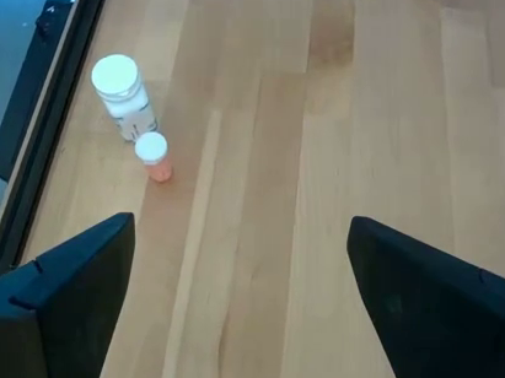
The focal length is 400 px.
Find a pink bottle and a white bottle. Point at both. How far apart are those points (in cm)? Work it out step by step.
Pink bottle: pixel (150, 144), depth ≈ 32.9 cm
White bottle: pixel (118, 82), depth ≈ 32.8 cm
Difference across the image ≈ 5.7 cm
Depth difference = 32.9 - 32.8 = 0.1 cm
Straight-line distance = √(difference across the image² + depth difference²) = √(5.7² + 0.1²) = 5.7 cm
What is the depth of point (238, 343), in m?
0.326
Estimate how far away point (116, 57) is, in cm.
33.8
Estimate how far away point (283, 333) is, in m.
0.327
